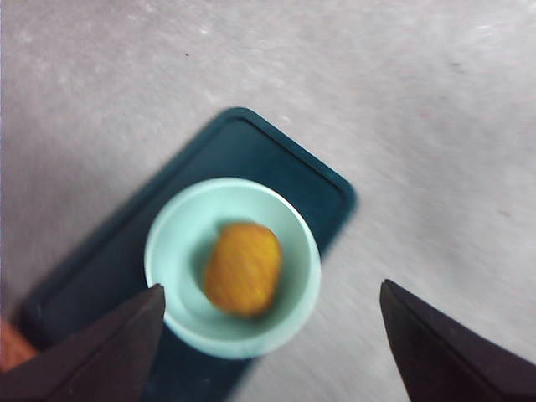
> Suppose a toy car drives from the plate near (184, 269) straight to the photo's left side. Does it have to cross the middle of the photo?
no
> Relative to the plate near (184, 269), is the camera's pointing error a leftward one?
no
